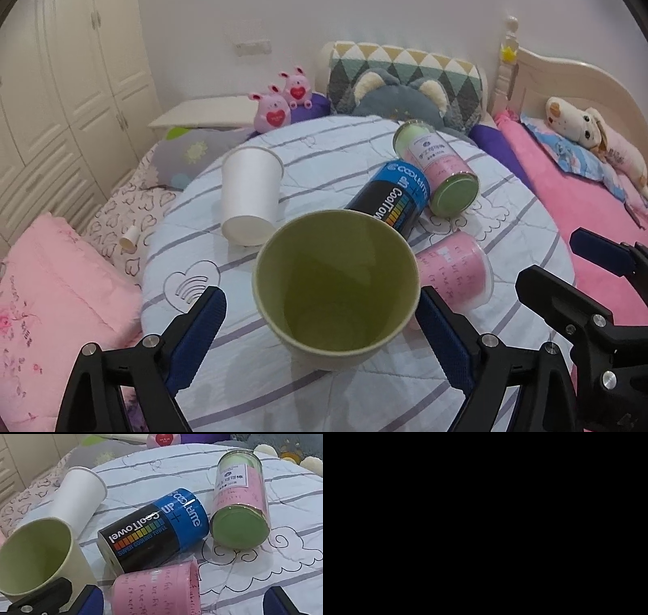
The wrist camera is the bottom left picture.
Query: is the pink-green can at (239,505) thinner than 1.1 inches across
Options: Yes | No
Result: No
Query: Give me the range from the camera to the pink cup at (159,602).
Options: 10 inches | 14 inches | 7 inches
Result: 7 inches
Query: Could you work out the distance between the pink cup at (159,602) and the blue-black CoolTowel can at (156,529)?
Options: 3 inches | 5 inches | 2 inches | 8 inches
Result: 3 inches
Query: How far from the camera would you say the pink-green can at (239,505) is?
Options: 6 inches | 14 inches | 4 inches | 9 inches
Result: 9 inches
